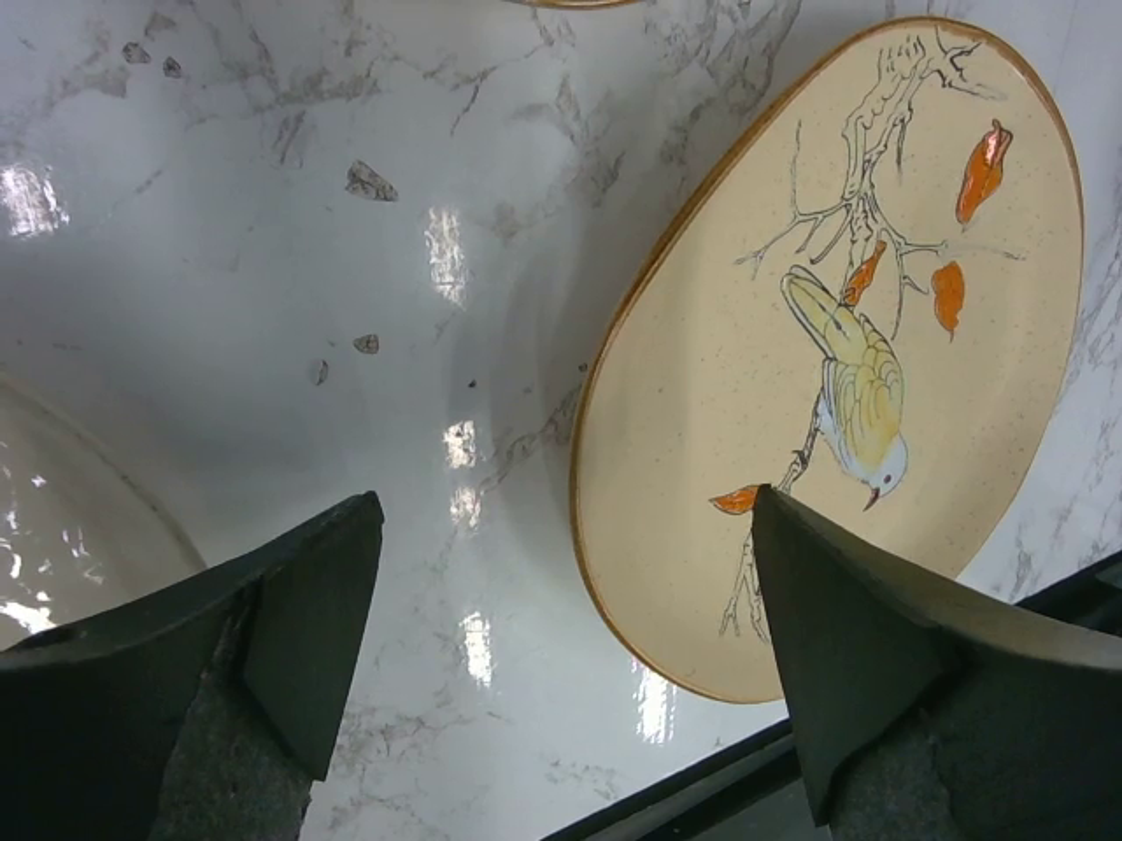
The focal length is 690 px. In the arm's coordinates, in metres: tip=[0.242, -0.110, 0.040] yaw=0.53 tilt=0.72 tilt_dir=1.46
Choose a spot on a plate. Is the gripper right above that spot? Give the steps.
Plate: pixel (844, 328)
Where the gripper would land: (503, 457)
Offset right in the image: about 0.110 m
Offset up in the image: about 0.025 m
Image right, in the arm's axes = (cos(yaw), sin(yaw)) = (cos(0.53), sin(0.53)) = (0.863, 0.506)
Image up, in the arm's axes = (-sin(yaw), cos(yaw)) = (-0.506, 0.863)
Move = offset right * image right + offset up * image up = 0.110 * (0.863, 0.506) + 0.025 * (-0.506, 0.863) = (0.082, 0.077) m
Target = tip + move = (0.242, -0.110) + (0.082, 0.077) = (0.324, -0.033) m
Length of the move = sqrt(0.082^2 + 0.077^2) = 0.112 m
Lined up (within 0.02 m)? 0.112 >= 0.02, so no
